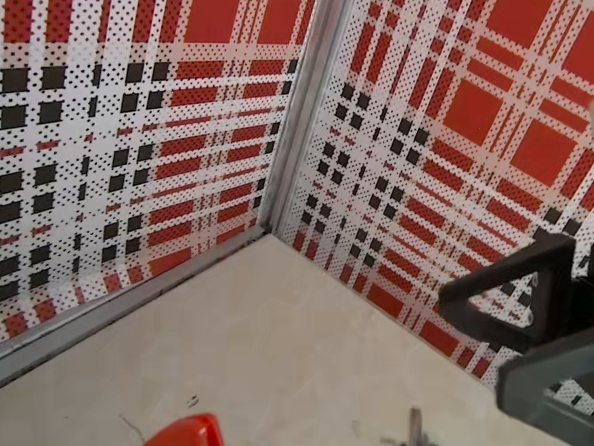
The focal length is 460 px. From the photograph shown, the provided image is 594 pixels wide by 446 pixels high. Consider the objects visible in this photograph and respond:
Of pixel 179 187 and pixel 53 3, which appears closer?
pixel 53 3

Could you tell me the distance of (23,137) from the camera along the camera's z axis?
19.37 inches

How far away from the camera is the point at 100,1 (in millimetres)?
460

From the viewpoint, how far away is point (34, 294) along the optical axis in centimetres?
62.2

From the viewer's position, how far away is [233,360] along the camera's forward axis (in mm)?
616

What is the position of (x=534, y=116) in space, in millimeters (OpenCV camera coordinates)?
(325, -138, 569)

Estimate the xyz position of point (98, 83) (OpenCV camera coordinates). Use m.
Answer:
(-0.185, -0.130, 0.511)

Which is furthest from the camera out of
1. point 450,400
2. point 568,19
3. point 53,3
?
point 450,400

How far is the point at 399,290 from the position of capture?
2.600 ft

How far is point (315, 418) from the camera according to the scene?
1.888 ft

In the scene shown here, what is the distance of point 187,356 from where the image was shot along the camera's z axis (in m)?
0.608

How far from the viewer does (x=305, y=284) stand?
760 millimetres

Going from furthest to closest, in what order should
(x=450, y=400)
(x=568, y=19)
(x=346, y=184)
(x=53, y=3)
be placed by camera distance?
(x=346, y=184)
(x=450, y=400)
(x=568, y=19)
(x=53, y=3)

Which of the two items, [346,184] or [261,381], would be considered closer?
[261,381]

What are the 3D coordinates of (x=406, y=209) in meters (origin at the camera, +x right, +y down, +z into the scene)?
(0.184, -0.020, 0.733)

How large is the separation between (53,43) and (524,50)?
1.690 feet

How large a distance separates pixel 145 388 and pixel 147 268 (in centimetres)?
19.8

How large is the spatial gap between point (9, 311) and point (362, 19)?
55.9 cm

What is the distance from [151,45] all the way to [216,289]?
321 millimetres

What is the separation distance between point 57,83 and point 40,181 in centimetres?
10.3

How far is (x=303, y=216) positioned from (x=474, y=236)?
0.323m

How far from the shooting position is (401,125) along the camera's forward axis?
0.694 m

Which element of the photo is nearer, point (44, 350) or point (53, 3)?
point (53, 3)
